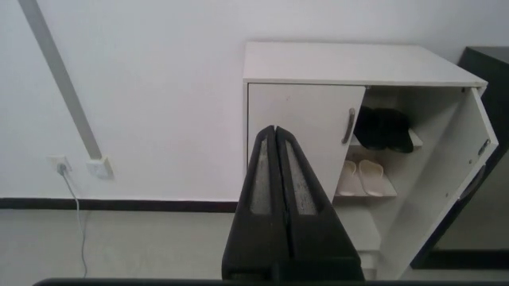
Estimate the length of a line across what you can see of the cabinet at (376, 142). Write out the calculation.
Actual size ≈ 59.6 cm
Endpoints: (246, 46), (455, 200)
Size in pixels = √((455 − 246)² + (200 − 46)²) = 260 px
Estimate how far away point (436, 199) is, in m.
0.637
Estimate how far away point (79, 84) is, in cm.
73.9
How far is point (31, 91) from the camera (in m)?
0.753
